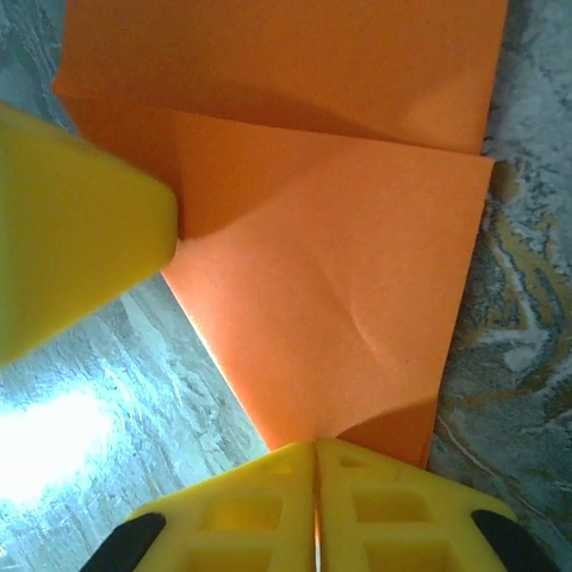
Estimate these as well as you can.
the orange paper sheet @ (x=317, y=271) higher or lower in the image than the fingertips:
higher
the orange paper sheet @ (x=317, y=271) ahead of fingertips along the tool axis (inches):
0.2
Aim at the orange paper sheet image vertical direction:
up
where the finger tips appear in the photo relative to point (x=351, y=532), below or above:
above
